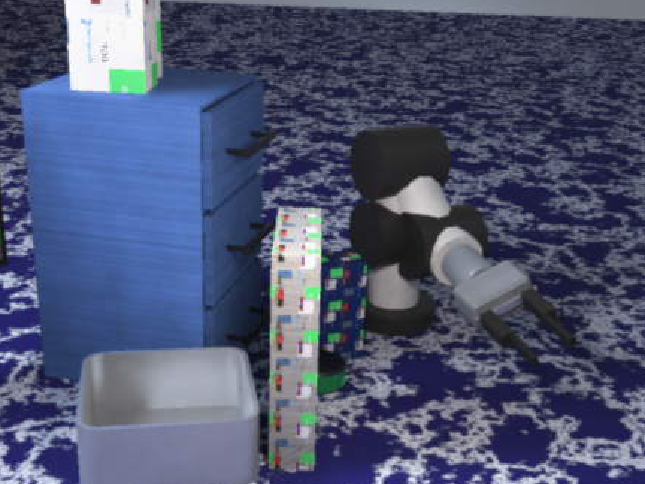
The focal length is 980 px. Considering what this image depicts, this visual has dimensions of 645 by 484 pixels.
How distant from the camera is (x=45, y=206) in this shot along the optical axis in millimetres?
1306

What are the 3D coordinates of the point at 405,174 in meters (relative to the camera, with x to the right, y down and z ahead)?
(0.125, -0.102, 1.486)

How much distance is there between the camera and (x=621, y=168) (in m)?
2.572

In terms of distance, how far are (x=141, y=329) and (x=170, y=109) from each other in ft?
1.019

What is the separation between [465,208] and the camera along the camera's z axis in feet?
5.045

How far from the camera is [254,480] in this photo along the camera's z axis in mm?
1167

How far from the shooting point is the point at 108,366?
1.283 m

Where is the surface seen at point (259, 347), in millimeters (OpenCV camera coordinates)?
(-98, 163, 1509)

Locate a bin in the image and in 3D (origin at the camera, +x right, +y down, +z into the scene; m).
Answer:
[166, 398], at (-0.210, 0.210, 1.313)

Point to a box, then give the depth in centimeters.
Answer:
(111,20), 124.1 centimeters

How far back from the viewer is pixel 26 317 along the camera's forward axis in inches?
62.36

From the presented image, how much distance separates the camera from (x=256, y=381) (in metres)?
1.404

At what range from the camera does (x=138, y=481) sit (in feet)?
3.706

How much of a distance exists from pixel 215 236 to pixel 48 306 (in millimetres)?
270
